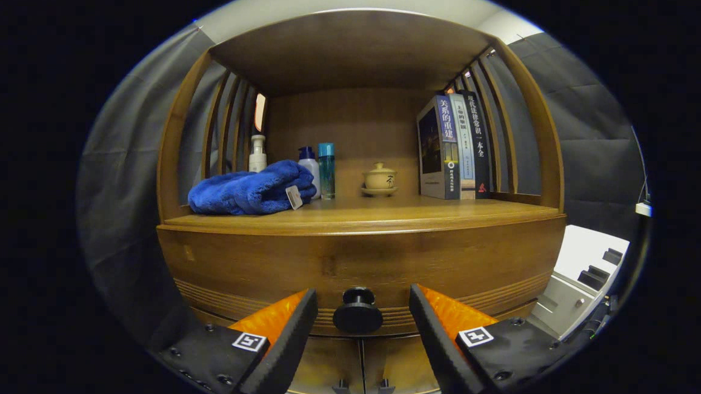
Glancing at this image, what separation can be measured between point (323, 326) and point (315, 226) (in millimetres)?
123

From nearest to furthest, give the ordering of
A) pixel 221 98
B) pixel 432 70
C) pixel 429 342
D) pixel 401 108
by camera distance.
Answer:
pixel 429 342 → pixel 221 98 → pixel 432 70 → pixel 401 108

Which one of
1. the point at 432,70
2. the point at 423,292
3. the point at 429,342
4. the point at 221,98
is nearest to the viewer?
the point at 429,342

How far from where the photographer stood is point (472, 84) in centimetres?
34.0

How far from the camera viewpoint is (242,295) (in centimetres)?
17.4

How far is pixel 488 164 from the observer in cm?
33.6

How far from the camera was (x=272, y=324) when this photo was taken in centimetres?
8.4

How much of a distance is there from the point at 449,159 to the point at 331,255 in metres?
0.31

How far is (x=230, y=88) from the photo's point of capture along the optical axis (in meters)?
0.34

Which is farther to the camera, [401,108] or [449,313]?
[401,108]

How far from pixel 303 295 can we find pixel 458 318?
11.4 cm

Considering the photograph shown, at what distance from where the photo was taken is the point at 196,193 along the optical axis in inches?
9.67

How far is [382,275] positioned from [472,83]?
0.52 metres

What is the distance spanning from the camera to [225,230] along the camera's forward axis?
17.7cm

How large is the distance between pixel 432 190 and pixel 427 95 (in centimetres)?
37.9

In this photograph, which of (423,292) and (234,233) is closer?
(423,292)

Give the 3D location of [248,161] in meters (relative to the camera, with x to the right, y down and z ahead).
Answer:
(-0.265, -0.109, 0.464)

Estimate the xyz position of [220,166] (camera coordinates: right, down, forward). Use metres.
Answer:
(-0.276, -0.081, 0.352)

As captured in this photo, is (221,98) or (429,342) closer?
(429,342)

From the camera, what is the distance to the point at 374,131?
0.55 meters

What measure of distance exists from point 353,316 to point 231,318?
182 millimetres

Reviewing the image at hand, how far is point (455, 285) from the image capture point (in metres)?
0.16

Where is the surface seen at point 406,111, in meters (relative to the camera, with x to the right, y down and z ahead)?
(0.163, -0.301, 0.534)
